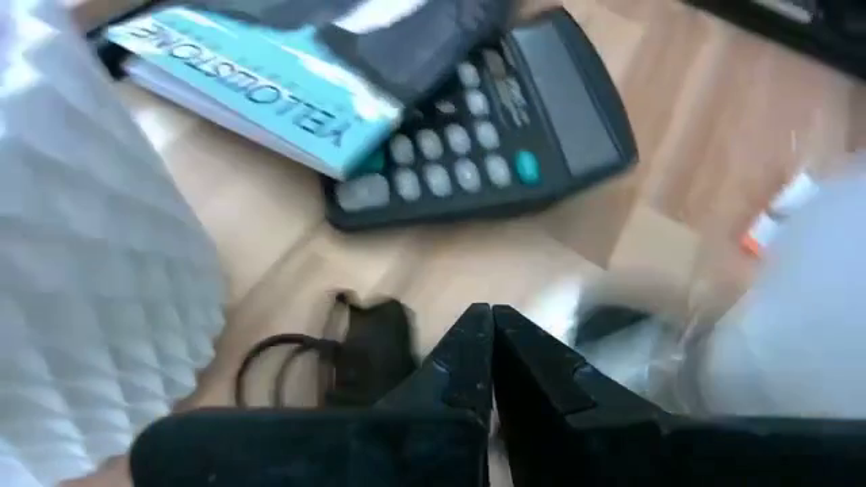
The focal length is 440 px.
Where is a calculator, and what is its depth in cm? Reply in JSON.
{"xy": [518, 135], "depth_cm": 20.9}
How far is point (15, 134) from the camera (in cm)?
7.1
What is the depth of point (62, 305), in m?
0.090
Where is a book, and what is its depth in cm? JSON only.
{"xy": [302, 72], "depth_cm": 21.0}
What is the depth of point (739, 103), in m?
0.294
